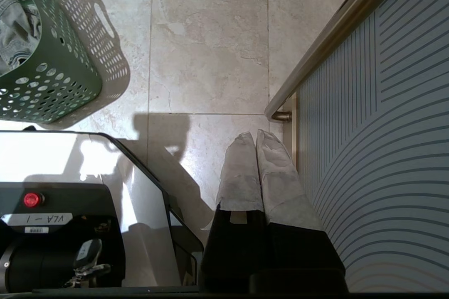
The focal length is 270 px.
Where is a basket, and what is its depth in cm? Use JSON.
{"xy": [42, 90], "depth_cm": 51.6}
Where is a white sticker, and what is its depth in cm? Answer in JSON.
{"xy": [43, 218], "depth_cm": 46.3}
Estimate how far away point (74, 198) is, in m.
0.465
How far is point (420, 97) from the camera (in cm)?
24.0
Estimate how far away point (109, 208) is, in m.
0.467
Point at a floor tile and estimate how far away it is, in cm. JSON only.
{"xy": [210, 34], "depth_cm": 74.4}
